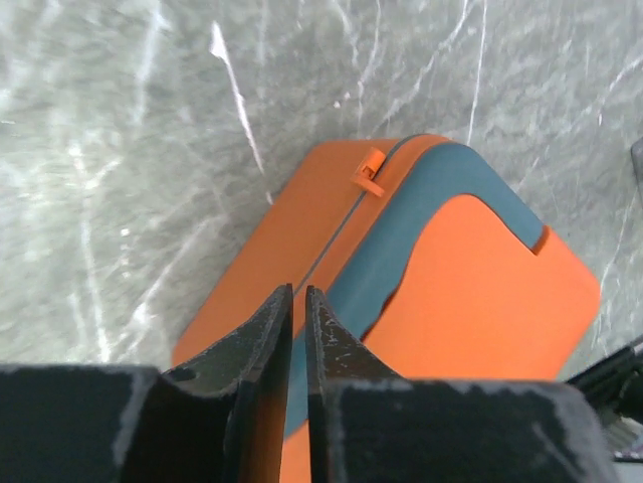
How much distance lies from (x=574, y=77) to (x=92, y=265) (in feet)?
1.423

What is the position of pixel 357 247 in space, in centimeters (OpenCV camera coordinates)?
(1.5, 0.2, 18.7)

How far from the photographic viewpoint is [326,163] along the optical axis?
0.275 meters

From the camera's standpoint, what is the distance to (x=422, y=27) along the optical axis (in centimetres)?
33.2

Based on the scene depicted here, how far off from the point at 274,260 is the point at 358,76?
161 millimetres

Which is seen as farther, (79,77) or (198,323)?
(198,323)

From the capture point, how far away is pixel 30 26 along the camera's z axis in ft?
0.795

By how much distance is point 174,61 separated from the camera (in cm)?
27.4

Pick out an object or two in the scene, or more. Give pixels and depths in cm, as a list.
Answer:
- medicine kit [455, 281]: 19.7 cm

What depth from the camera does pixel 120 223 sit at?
0.283m

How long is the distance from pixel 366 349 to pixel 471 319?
13.3 centimetres

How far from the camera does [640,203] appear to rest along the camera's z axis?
18.68 inches

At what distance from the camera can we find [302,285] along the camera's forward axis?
20.2cm

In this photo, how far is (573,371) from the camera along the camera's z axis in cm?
49.7

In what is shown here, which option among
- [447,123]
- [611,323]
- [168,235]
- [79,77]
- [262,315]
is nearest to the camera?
[262,315]

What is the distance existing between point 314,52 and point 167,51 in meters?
0.100

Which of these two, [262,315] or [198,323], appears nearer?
[262,315]

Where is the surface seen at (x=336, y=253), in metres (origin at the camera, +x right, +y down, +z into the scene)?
(0.006, 0.005, 0.196)
